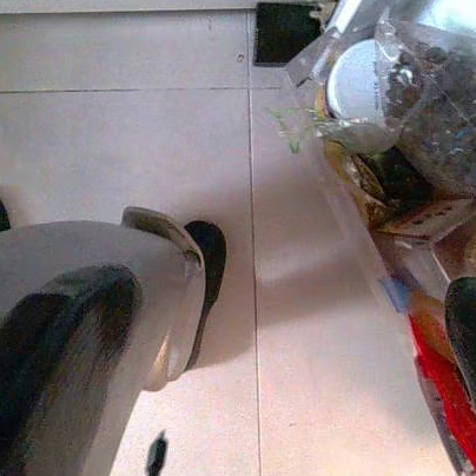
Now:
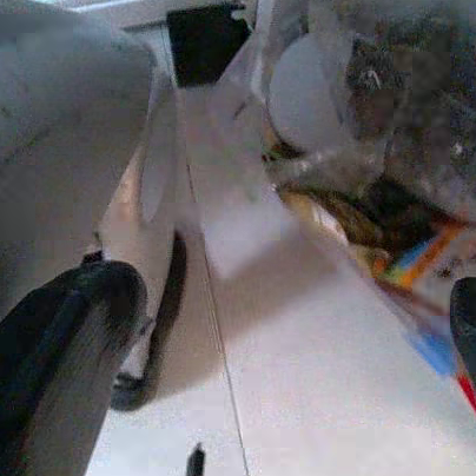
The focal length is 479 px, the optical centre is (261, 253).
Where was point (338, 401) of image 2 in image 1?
[342, 342]
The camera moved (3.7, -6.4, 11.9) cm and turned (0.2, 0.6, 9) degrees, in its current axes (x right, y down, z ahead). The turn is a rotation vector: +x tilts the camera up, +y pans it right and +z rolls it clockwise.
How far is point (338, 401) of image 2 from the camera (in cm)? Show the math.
Match in image 1: (342, 342)
Lens distortion: small
With the camera's turn undone = (342, 342) rotated by (-0.2, -0.6, -9) degrees = (350, 330)
Disparity in y = 330 - 401 = -71 px
Pixels from centre = 330 - 253 = 77 px
Depth = (focal length * move down - pixels from centre * move ahead) / disparity = (479 * (-6.4) - 77 * 11.9) / (-71) = (-3065.6 - 916.3) / (-71) = -3981.9 / (-71) = 56.1 cm
